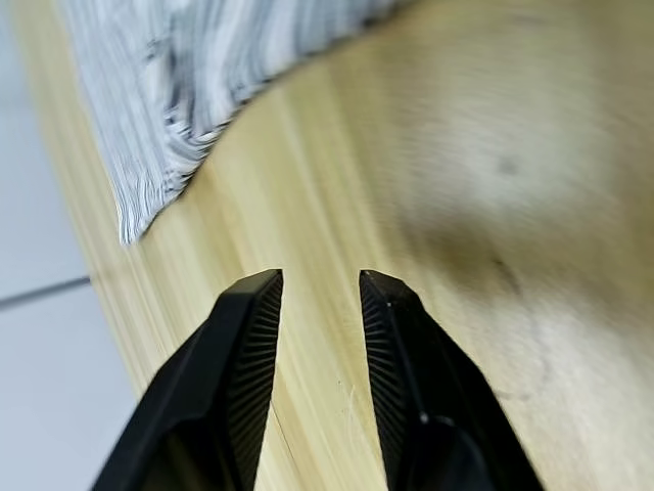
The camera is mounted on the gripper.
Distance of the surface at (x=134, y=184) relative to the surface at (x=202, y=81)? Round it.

19 centimetres

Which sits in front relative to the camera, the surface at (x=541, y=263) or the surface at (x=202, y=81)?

the surface at (x=541, y=263)

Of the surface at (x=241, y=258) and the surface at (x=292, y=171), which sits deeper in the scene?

the surface at (x=241, y=258)

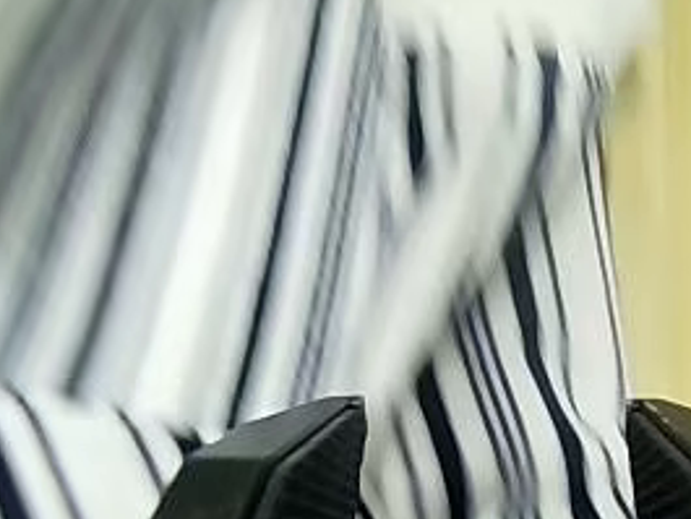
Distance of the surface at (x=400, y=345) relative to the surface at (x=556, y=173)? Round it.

4 centimetres

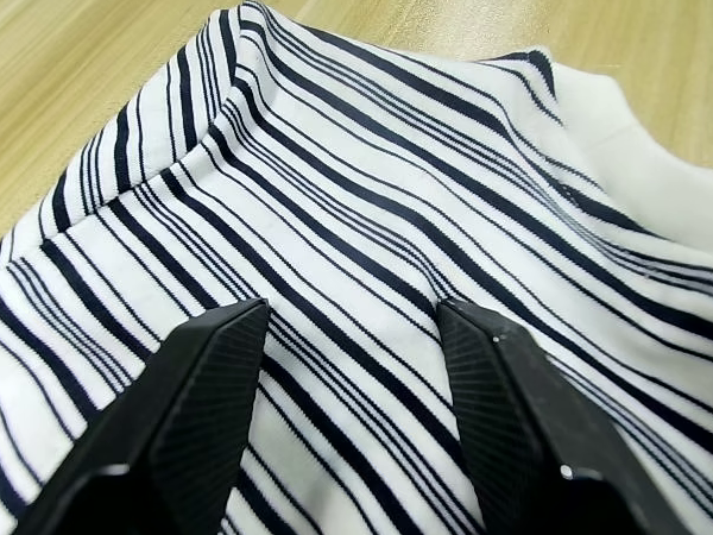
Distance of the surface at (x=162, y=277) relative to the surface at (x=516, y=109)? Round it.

13 centimetres

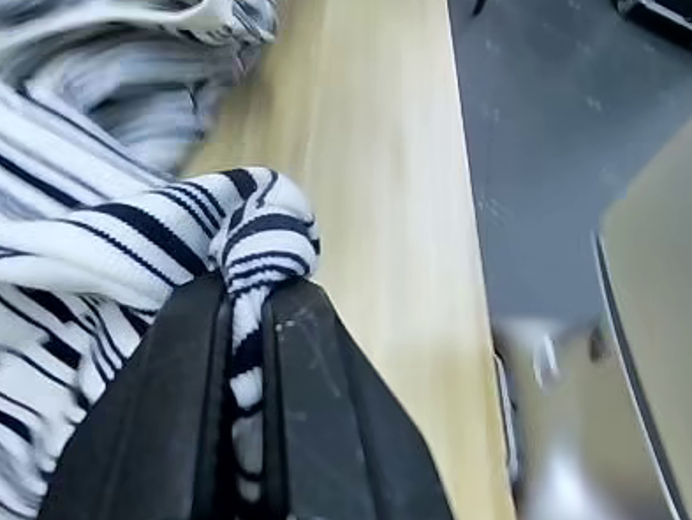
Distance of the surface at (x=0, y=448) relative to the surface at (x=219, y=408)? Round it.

9 centimetres

